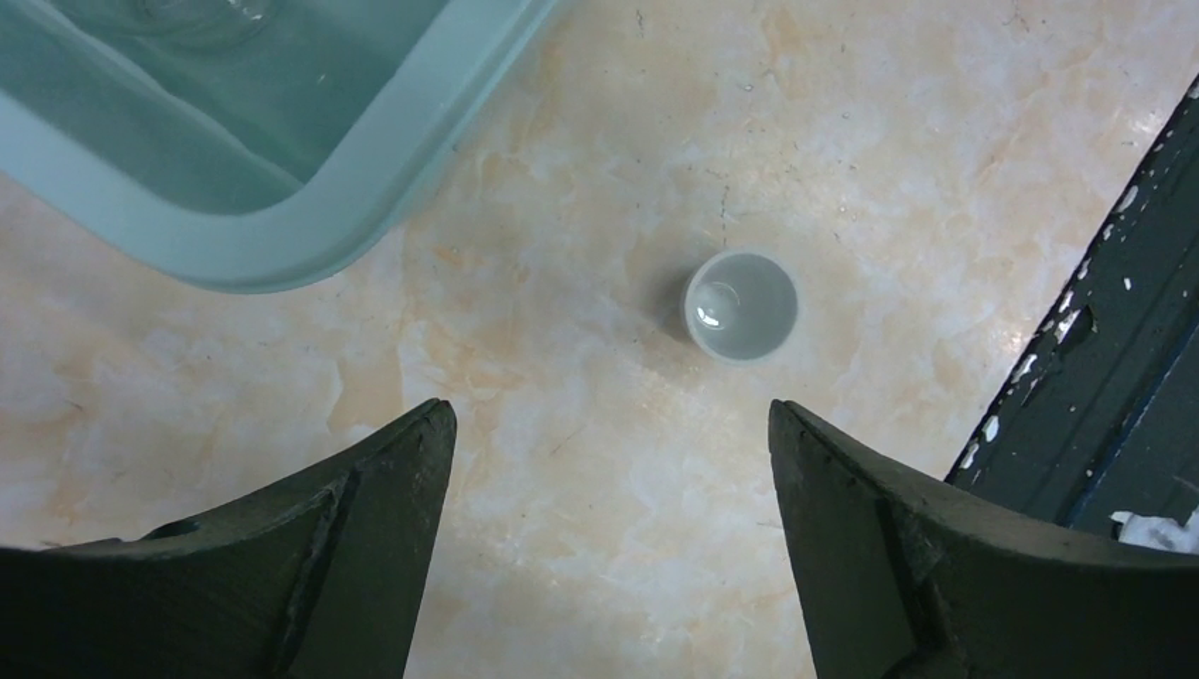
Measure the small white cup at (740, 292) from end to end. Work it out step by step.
Real span ≈ 4.3 cm
Endpoints: (740, 251), (740, 364)
Span in the image = 364 − 251 = 113 px
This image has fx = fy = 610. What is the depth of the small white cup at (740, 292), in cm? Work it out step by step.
Depth = focal length × real span / span in the image = 610 × 4.3 / 113 = 23.2 cm
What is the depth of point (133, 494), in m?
0.242
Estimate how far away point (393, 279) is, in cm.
24.8
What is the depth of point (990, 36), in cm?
27.0
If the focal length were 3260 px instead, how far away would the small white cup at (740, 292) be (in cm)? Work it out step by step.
Depth = focal length × real span / span in the image = 3260 × 4.3 / 113 = 124.1 cm
